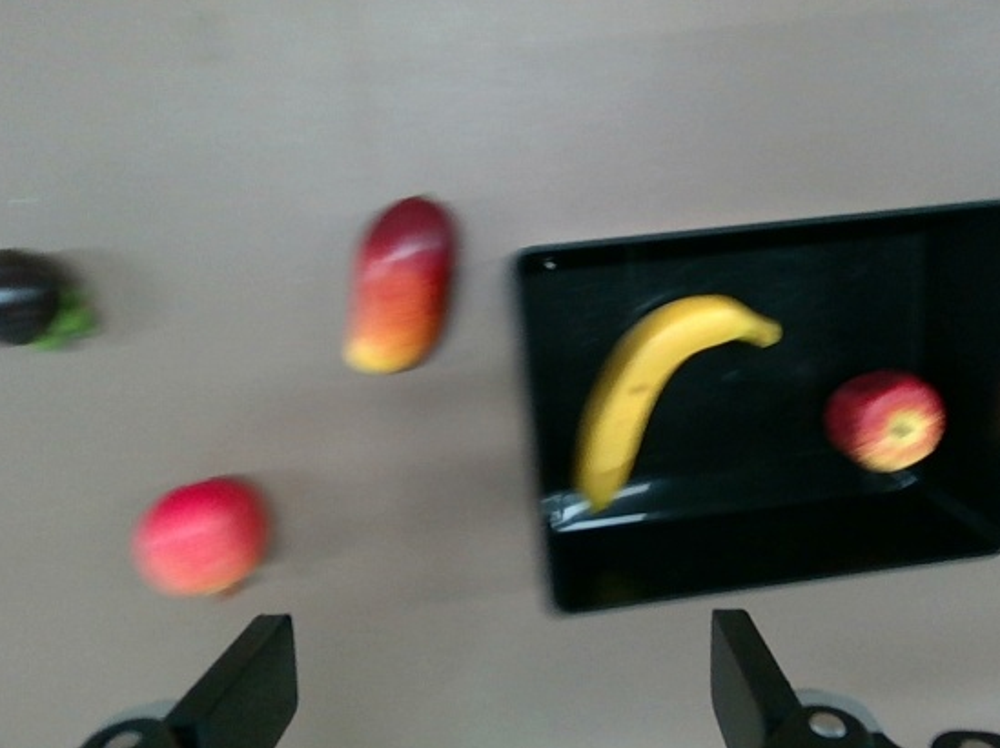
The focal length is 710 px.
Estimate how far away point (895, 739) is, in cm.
63.1
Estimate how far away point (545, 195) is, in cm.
49.7
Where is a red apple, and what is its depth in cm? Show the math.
Location: (884, 415)
Edges: (885, 370), (885, 470)
Span in pixels = 470 − 370 = 100 px
Physical span ≈ 7.1 cm
Distance = focal length × physical span ÷ span in pixels = 710 × 7.1 ÷ 100 = 50.4 cm
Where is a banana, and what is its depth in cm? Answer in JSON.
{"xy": [694, 324], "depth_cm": 49.1}
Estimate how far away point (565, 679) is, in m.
0.590
